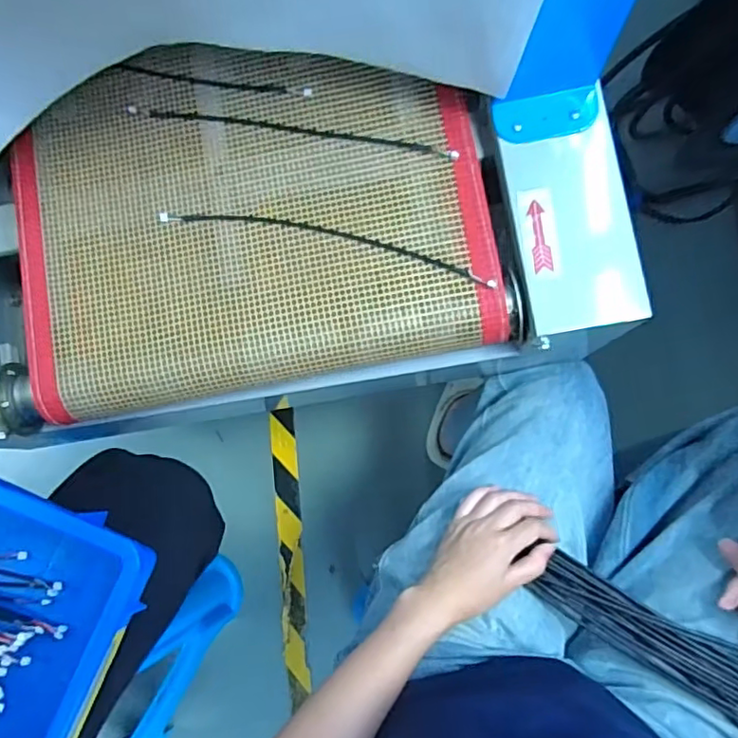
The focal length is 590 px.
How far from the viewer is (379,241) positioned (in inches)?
18.72

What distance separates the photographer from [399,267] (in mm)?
477

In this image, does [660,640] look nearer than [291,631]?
Yes

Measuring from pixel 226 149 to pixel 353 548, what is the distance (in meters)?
0.701

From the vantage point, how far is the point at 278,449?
1.034 meters

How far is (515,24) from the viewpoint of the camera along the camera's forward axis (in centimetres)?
38.8

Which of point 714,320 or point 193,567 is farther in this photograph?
point 714,320

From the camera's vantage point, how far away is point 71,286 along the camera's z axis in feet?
1.587

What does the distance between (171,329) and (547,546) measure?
36.8 centimetres

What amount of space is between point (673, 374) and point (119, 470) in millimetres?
948

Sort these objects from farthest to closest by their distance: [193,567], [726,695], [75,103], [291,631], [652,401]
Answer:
[652,401], [291,631], [193,567], [75,103], [726,695]

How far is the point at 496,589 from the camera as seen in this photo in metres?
0.472

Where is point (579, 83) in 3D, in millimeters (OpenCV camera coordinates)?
(158, -215, 455)

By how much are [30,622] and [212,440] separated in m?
0.565

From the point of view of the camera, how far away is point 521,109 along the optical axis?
0.464 metres

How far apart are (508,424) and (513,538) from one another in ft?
0.421

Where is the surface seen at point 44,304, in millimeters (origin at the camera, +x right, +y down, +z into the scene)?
(-274, -54, 488)

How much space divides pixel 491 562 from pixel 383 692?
0.130 meters

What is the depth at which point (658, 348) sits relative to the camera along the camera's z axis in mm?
1084

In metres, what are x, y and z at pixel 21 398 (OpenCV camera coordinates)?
(-0.294, 0.026, 0.487)

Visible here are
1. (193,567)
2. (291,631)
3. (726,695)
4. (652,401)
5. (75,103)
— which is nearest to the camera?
(726,695)

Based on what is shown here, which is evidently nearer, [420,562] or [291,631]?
[420,562]

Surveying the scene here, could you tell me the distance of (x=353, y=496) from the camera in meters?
1.007
